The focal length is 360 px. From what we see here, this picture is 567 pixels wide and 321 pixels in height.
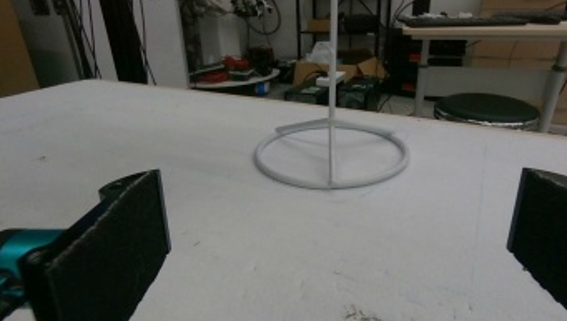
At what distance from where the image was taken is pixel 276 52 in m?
3.095

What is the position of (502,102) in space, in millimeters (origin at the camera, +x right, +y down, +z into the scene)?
(731, -194, 1173)

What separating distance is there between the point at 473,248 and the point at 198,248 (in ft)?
0.515

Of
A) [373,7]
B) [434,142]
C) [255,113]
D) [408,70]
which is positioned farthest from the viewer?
[373,7]

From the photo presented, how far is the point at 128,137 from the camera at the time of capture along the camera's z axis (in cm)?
39.0

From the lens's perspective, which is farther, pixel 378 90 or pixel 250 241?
pixel 378 90

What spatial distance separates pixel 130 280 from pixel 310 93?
63.27 inches

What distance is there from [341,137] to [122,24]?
1163 millimetres

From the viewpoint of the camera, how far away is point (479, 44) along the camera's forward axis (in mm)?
2091

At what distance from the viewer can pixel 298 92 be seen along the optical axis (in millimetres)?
1715

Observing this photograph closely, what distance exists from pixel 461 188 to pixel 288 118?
0.216 metres

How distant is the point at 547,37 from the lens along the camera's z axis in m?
1.164

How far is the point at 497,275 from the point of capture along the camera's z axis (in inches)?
7.01

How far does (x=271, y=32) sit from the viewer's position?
303.2 centimetres

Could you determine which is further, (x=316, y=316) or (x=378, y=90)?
(x=378, y=90)

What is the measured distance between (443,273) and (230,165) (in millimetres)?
191

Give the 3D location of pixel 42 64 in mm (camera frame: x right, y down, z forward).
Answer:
(-1416, -567, 2188)

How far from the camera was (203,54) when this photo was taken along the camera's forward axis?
275.7 centimetres

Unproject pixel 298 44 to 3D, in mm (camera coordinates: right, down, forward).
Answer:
(119, -900, 2816)

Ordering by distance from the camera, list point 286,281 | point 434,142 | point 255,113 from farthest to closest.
point 255,113 → point 434,142 → point 286,281

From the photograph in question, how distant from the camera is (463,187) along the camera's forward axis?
26.0cm

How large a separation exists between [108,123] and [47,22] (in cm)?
207.1
